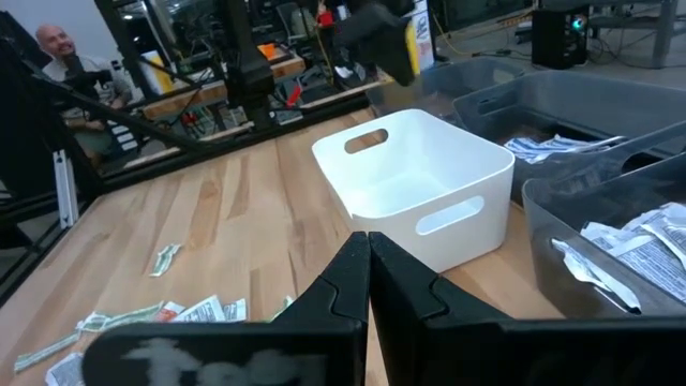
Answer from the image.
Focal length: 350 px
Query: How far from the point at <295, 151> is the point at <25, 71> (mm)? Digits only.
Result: 475
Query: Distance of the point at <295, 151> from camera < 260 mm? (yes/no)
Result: no
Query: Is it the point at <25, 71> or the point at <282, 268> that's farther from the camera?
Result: point at <25, 71>
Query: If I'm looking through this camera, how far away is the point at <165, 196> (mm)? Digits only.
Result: 596
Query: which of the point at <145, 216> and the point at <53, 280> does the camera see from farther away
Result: point at <145, 216>
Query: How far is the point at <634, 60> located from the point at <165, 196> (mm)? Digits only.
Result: 3888
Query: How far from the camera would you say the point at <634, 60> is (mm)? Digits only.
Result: 2988
